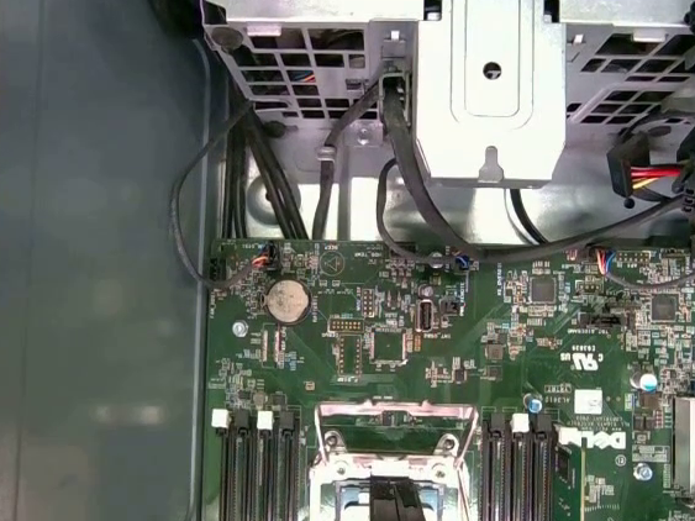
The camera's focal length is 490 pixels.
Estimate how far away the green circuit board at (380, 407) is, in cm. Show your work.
Physical size ≈ 22.5 cm
Edges: (207, 401), (673, 418)
Size in pixels = √((673 − 207)² + (418 − 401)²) = 466 px
Depth = focal length × physical size ÷ size in pixels = 490 × 22.5 ÷ 466 = 23.7 cm
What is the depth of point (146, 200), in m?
0.180
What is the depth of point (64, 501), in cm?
13.4
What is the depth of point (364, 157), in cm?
25.4
